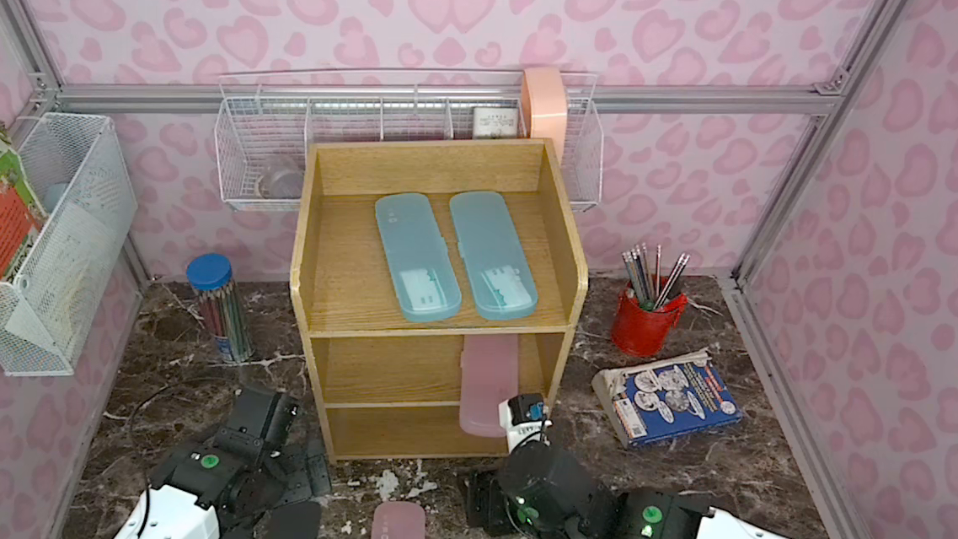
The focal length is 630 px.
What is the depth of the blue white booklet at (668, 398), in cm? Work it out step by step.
True size ≈ 13.3 cm
Edge pixels: (658, 359), (677, 436)
Size in pixels = √((677 - 658)² + (436 - 359)²) = 79 px
Depth = focal length · true size / size in pixels = 630 · 13.3 / 79 = 106.1 cm
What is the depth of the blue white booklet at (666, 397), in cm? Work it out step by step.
True size ≈ 21.0 cm
Edge pixels: (607, 411), (726, 383)
Size in pixels = √((726 - 607)² + (411 - 383)²) = 122 px
Depth = focal length · true size / size in pixels = 630 · 21.0 / 122 = 108.4 cm
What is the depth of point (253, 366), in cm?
110.9
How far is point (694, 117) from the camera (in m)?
1.02
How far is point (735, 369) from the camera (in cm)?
109.4
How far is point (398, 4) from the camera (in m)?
0.89
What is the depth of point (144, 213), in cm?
116.5
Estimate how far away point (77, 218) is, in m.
0.89
